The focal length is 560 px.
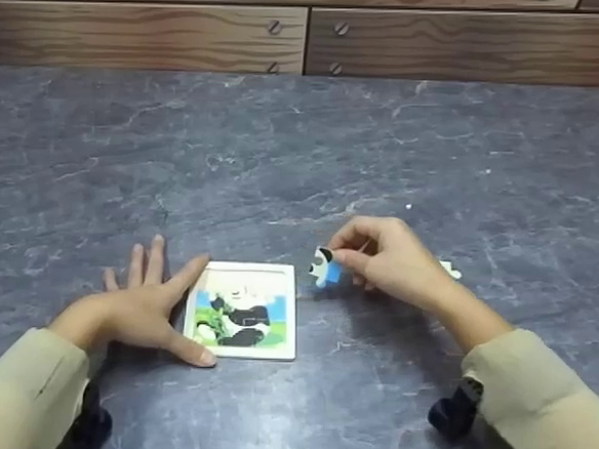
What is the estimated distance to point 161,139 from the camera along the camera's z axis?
721mm

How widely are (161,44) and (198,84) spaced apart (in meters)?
0.085

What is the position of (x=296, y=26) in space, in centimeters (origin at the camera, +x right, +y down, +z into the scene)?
(-0.5, -28.0, 78.4)

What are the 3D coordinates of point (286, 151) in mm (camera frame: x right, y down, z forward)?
(-17, -95, 724)

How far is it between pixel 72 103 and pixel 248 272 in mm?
387

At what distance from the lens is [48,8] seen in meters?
0.749

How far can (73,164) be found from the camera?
681mm

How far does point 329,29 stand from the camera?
0.790m

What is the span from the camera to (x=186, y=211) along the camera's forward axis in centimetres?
64.5

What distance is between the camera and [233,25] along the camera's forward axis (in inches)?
30.87

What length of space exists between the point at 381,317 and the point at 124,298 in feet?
0.834

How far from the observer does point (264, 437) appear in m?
0.487

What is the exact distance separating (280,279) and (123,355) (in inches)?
6.93

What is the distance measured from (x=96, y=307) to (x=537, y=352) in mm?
345

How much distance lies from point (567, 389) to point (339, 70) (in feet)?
1.833

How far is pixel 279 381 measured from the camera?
0.521 metres

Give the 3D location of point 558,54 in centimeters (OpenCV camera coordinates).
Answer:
(36.7, -24.4, 84.3)

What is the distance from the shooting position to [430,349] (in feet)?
1.823
